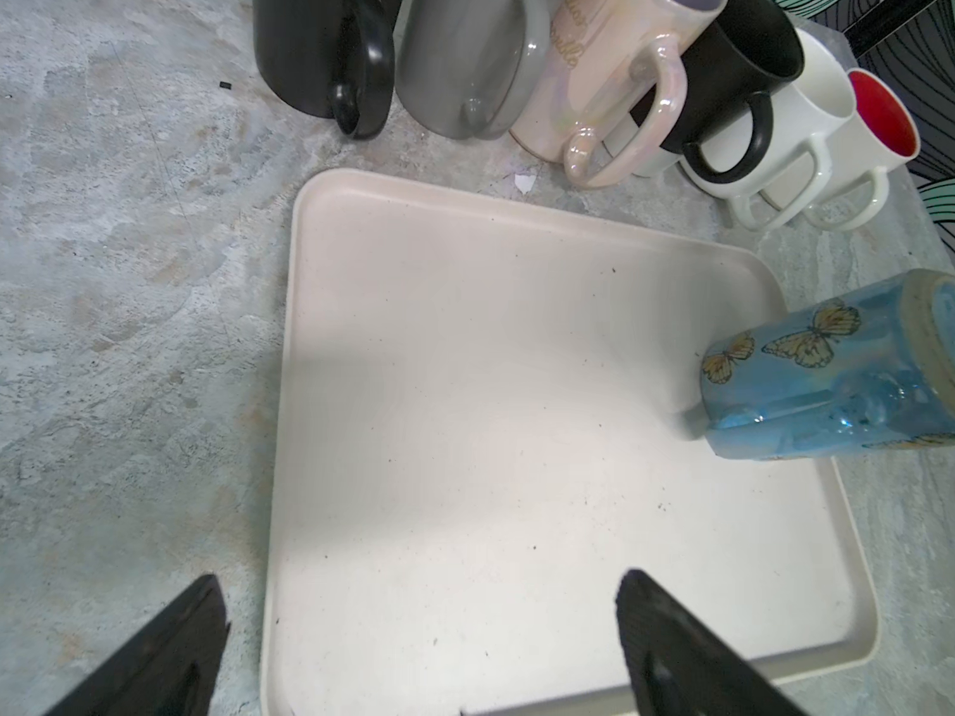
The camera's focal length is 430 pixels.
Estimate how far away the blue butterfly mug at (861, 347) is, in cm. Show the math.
Real span: about 8.1 cm
Opposite edges: (856, 291), (872, 449)
Apparent span = sqrt((872 - 856)^2 + (449 - 291)^2) = 159 px
Depth = focal length * real span / apparent span = 430 * 8.1 / 159 = 21.9 cm
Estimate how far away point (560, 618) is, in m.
0.22
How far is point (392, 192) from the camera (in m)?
0.27
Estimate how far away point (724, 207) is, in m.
0.38
